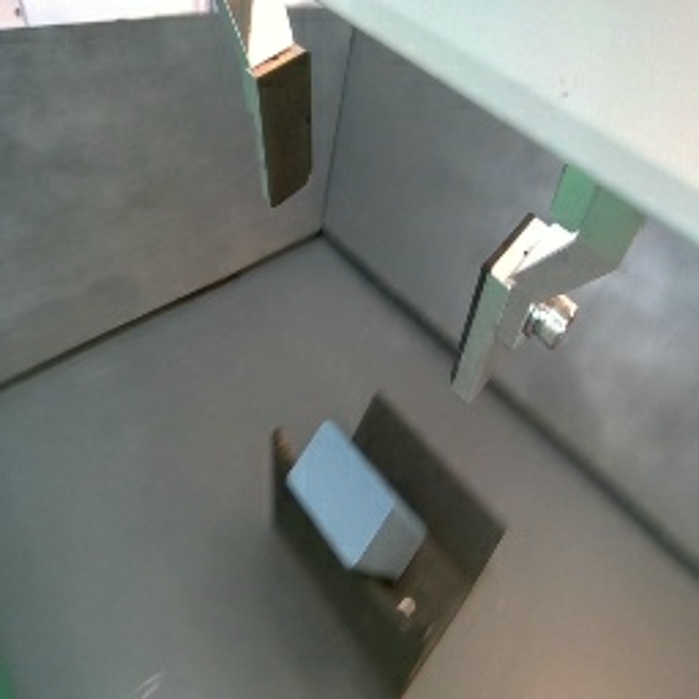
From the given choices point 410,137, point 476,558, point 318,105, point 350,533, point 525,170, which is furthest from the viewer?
point 318,105

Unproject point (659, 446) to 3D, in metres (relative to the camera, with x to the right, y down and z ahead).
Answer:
(0.255, 0.057, 0.340)

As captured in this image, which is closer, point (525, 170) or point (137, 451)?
point (137, 451)

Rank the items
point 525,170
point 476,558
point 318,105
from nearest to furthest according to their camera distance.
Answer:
point 476,558 → point 525,170 → point 318,105

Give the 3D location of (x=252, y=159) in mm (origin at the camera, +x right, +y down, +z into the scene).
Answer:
(-98, -161, 474)

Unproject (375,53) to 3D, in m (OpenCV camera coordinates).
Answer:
(0.043, -0.281, 0.531)

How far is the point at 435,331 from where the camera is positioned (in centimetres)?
44.1

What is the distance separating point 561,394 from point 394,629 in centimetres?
24.4

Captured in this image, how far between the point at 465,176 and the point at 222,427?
0.313m

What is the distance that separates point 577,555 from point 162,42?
509 millimetres

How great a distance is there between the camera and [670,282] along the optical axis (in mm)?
356

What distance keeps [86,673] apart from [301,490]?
152 mm

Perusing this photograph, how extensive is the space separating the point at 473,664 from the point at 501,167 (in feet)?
1.138

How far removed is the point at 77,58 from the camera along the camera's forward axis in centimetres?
38.1

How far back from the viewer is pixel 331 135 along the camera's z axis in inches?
21.14

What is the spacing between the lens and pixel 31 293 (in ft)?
1.167

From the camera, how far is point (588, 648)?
0.915ft

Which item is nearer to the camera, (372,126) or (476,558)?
(476,558)

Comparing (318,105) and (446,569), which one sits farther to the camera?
(318,105)

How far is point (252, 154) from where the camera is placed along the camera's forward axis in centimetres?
47.4

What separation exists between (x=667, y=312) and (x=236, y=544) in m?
0.371

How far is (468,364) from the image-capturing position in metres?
0.123

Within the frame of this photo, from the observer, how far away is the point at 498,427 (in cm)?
38.4
